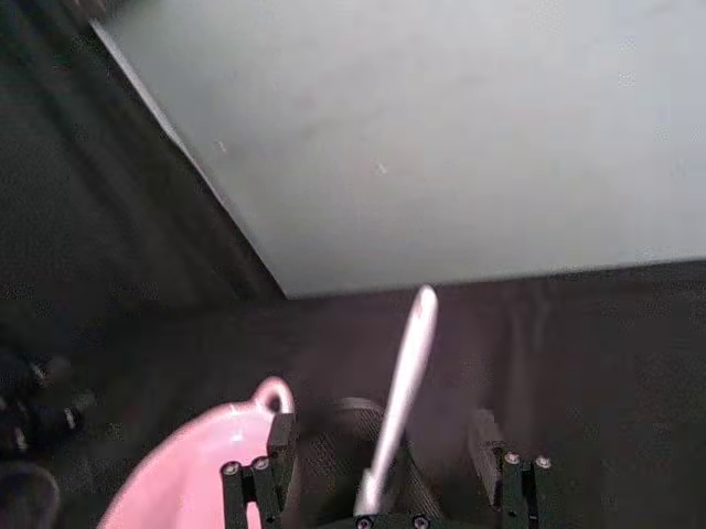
the depth at the spoon at (403, 376)? Roughly is fine.
=> approx. 22 cm
depth from camera for point (600, 220)
Roughly is fine.
=> approx. 70 cm
Who's closer to the camera, point (266, 291) or point (128, 139)?
=> point (128, 139)
What is the depth value of point (72, 337)? Roughly is fine.
=> approx. 87 cm
Find the distance between point (569, 374) and the camera. Roughly is fine.
=> approx. 34 cm
When you look at this picture and think about how far things are from the camera, which would you say is nearer, point (419, 244) or point (222, 322)?
=> point (222, 322)
